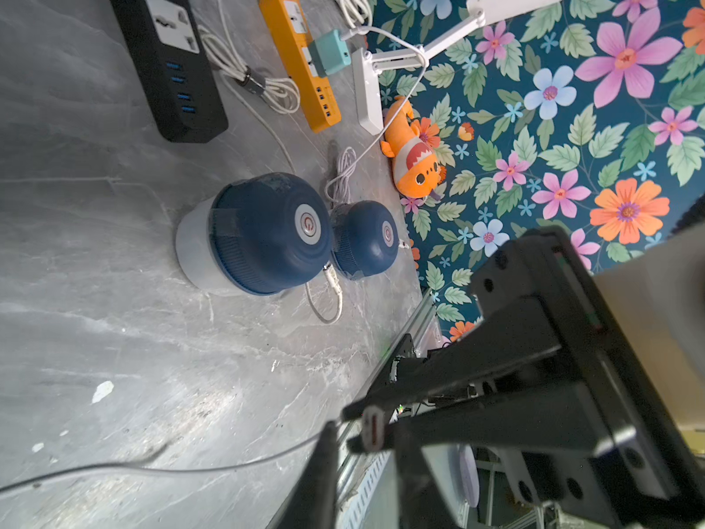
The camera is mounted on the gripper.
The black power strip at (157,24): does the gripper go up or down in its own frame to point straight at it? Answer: The gripper should go up.
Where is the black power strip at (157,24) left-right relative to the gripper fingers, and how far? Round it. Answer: From here, 17 centimetres left.
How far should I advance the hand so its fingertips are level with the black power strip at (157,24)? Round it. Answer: About 22 centimetres, forward only.
